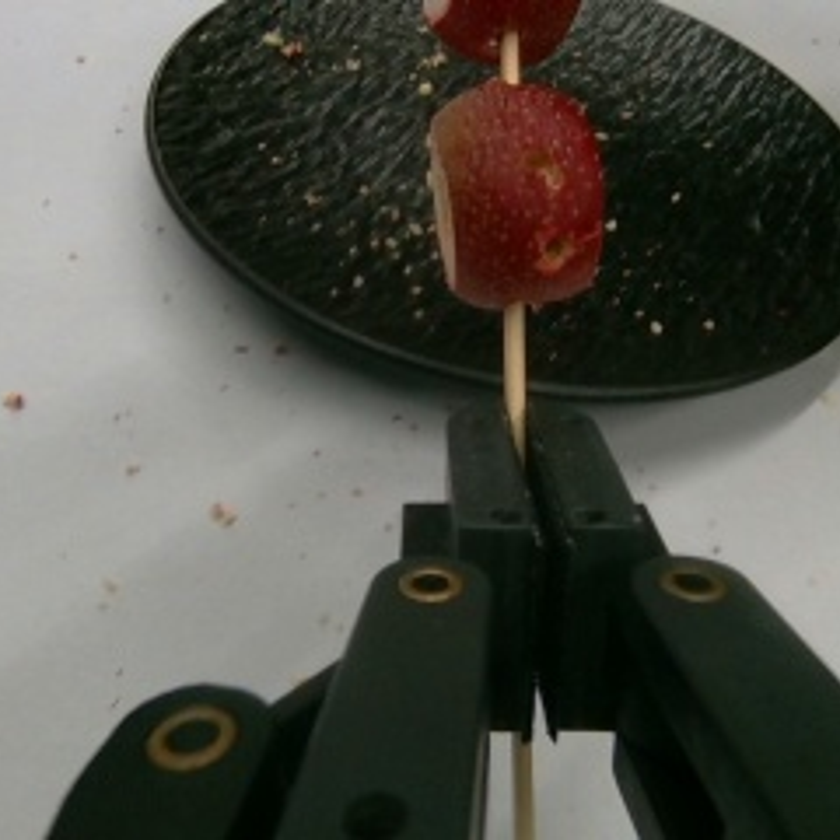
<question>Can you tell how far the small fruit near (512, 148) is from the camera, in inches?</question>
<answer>3.7 inches</answer>
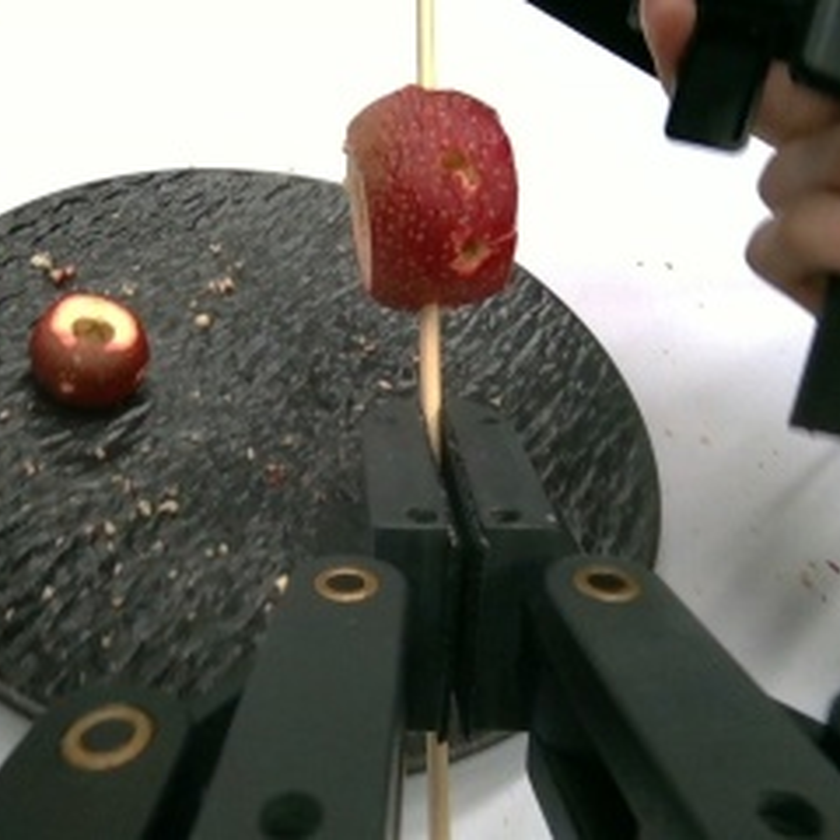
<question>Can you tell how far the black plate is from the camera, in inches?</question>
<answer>6.8 inches</answer>
